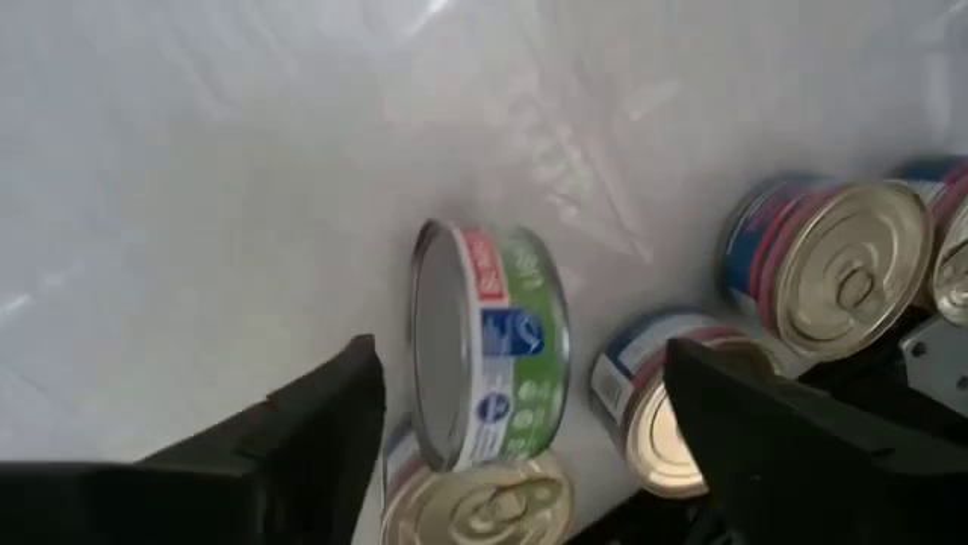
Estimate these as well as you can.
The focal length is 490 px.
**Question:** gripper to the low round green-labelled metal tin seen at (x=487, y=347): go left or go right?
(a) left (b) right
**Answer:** (a) left

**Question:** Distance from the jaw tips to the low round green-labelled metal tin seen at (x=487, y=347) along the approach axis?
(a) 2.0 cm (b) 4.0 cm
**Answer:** (a) 2.0 cm

